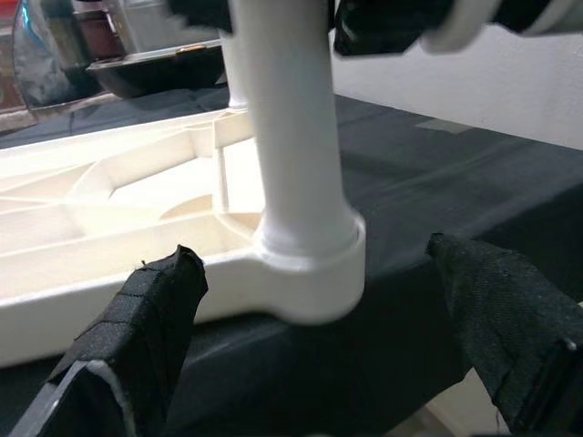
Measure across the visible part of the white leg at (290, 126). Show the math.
Real size: about 3.3 cm
Edges: (255, 131), (335, 121)
Apparent size = sqrt((335 - 255)^2 + (131 - 121)^2) = 81 px
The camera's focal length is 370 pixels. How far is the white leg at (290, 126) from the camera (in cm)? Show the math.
Depth = focal length * real size / apparent size = 370 * 3.3 / 81 = 15.1 cm
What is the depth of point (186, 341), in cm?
9.0
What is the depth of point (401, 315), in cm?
20.6
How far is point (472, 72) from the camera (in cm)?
43.8
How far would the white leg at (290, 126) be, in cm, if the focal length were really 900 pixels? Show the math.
Depth = focal length * real size / apparent size = 900 * 3.3 / 81 = 36.7 cm
